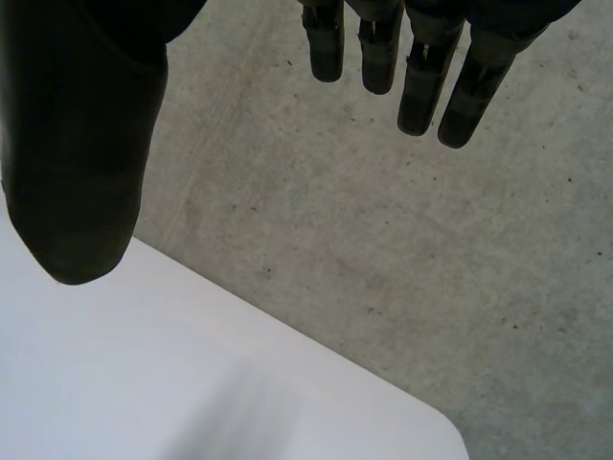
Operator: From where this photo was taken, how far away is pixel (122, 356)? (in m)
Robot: 0.459 meters
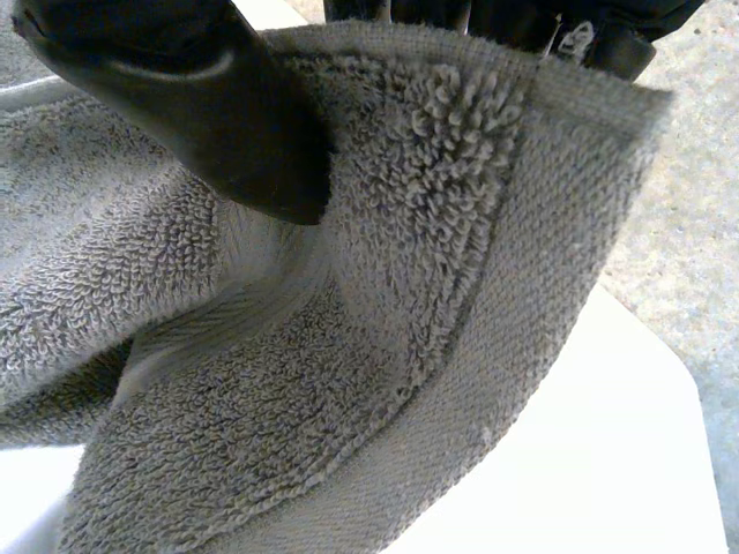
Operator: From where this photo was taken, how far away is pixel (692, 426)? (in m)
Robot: 0.462 meters
